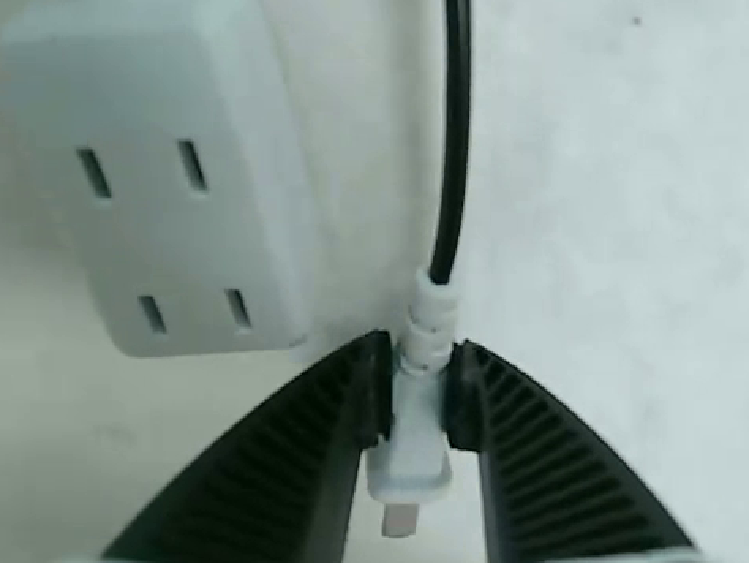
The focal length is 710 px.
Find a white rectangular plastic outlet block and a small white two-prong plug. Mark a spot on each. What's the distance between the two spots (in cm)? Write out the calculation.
White rectangular plastic outlet block: pixel (173, 163), depth ≈ 9.3 cm
Small white two-prong plug: pixel (406, 449), depth ≈ 13.0 cm
Gap in the image plane ≈ 5.4 cm
Depth gap = 13.0 − 9.3 = 3.7 cm
Straight-line distance = √(gap in the image plane² + depth gap²) = √(5.4² + 3.7²) = 6.5 cm
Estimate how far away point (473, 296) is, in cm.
12.5
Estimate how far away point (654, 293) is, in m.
0.125
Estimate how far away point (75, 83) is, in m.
0.086
